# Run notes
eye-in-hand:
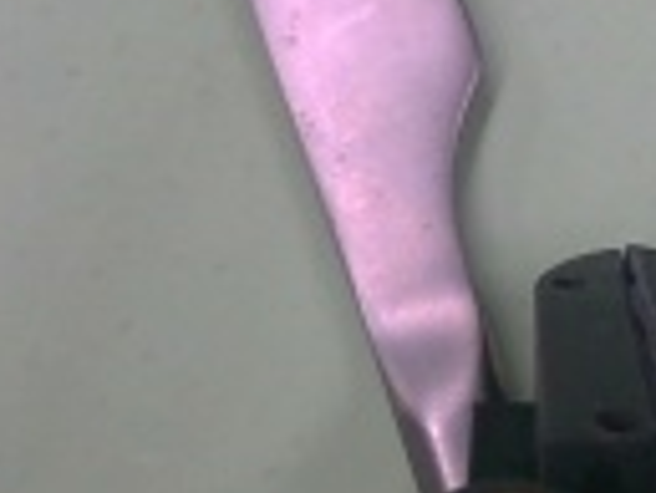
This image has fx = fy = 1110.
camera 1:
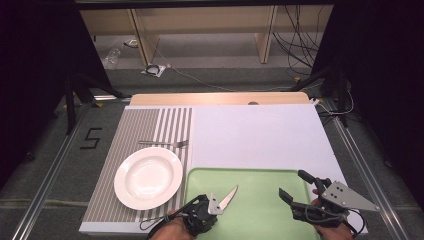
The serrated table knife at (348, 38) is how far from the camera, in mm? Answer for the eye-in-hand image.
124 mm.
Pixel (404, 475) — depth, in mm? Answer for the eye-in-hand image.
112 mm.
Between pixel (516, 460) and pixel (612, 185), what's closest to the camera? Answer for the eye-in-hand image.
Pixel (516, 460).
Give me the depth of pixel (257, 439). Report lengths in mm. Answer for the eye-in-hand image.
118 mm.
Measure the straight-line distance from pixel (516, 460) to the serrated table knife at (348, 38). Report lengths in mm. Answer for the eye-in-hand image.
58 mm.
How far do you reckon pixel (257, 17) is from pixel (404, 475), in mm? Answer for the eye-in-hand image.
53 mm.
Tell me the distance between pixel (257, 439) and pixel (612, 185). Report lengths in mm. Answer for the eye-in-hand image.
46 mm.
